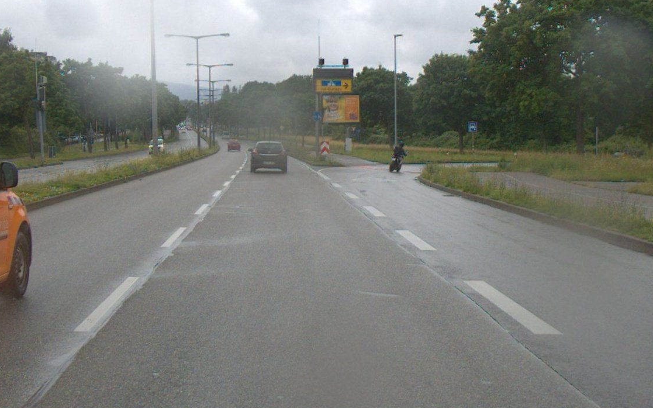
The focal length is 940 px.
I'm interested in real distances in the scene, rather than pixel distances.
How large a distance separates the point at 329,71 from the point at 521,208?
119 feet

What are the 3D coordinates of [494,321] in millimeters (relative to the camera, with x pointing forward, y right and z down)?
(8042, 1408, 931)

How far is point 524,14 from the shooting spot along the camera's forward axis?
198 ft

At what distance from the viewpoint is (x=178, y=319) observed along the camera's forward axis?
787cm

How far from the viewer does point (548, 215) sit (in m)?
19.2

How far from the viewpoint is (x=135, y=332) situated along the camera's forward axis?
7352 mm

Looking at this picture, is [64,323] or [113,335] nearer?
[113,335]

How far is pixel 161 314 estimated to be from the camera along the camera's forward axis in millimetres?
7996

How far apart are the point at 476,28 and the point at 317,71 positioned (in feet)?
39.6

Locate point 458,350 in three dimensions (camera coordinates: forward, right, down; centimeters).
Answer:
(689, 95, 100)

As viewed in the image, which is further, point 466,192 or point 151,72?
point 151,72

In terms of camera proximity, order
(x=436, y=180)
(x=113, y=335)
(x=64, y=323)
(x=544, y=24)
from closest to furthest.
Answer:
1. (x=113, y=335)
2. (x=64, y=323)
3. (x=436, y=180)
4. (x=544, y=24)

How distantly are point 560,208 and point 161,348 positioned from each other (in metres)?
13.7

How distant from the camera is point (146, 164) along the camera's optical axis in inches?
1534

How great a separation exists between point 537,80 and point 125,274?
5182 centimetres

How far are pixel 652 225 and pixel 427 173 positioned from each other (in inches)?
893

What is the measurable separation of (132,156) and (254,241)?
2273cm

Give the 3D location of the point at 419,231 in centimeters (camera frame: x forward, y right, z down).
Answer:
(1565, 153, 43)

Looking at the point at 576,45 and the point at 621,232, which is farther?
the point at 576,45

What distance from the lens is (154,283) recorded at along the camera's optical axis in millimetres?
9450

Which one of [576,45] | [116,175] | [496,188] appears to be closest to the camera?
[496,188]

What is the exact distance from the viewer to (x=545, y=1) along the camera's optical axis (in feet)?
195

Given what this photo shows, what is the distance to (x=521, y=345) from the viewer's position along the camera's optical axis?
715 centimetres
